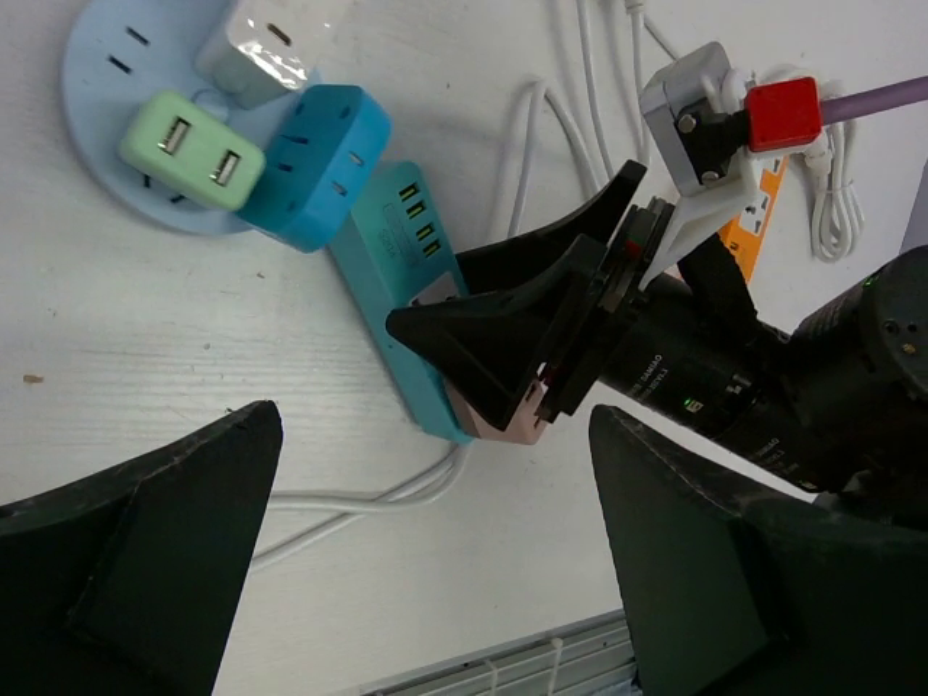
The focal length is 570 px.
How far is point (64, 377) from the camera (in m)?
0.247
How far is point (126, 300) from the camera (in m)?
0.254
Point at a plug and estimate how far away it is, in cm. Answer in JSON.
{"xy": [326, 148], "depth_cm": 20.8}
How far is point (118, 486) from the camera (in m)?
0.088
